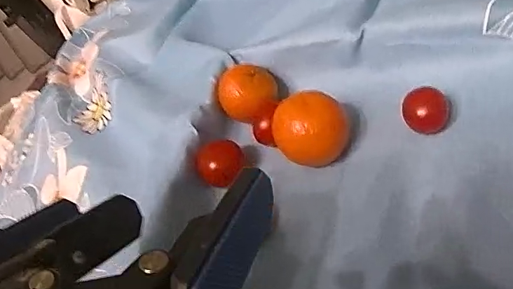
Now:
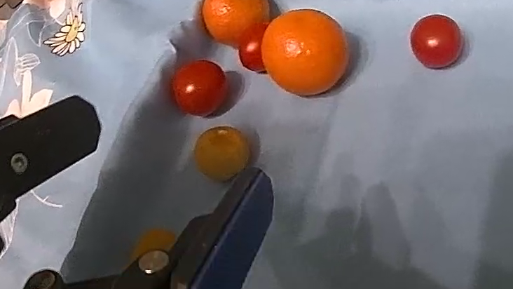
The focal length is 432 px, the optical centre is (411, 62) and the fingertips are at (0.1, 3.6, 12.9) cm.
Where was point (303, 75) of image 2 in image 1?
[310, 150]
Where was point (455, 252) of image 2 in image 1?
out of view
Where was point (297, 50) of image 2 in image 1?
[302, 130]
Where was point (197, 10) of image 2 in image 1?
[213, 93]
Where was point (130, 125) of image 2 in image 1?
[163, 201]
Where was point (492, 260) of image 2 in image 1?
out of view
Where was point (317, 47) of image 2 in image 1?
[320, 126]
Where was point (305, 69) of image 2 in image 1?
[311, 144]
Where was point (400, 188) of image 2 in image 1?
[403, 243]
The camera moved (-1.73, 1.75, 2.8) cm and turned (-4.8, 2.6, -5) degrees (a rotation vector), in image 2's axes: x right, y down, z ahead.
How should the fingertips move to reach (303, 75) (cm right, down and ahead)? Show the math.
In image 1: (310, 150)
Lens distortion: too large to triangulate
Depth by eye ≈ 20.4 cm
Right of the camera = (x − centre x) × depth ÷ focal length = (303 − 411) × 20.4 ÷ 432 = -5.1 cm
Down from the camera = (y − centre y) × depth ÷ focal length = (75 − 62) × 20.4 ÷ 432 = 0.6 cm
From the fingertips = (right, down, depth) − fingertips = (-5.1, 0.6, 20.4) − (0.1, 3.6, 12.9) = (-5.2, -3.0, 7.5) cm
Is that point where the fingertips would close? no
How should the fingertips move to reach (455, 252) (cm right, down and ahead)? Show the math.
In image 1: out of view, so can't triangulate
Depth by eye ≈ 15.7 cm
Right of the camera ≈ 1.7 cm
Down from the camera ≈ 7.4 cm
From the fingertips = (right, down, depth) − fingertips = (1.7, 7.4, 15.7) − (0.1, 3.6, 12.9) = (1.6, 3.8, 2.8) cm
Is that point where the fingertips would close? no
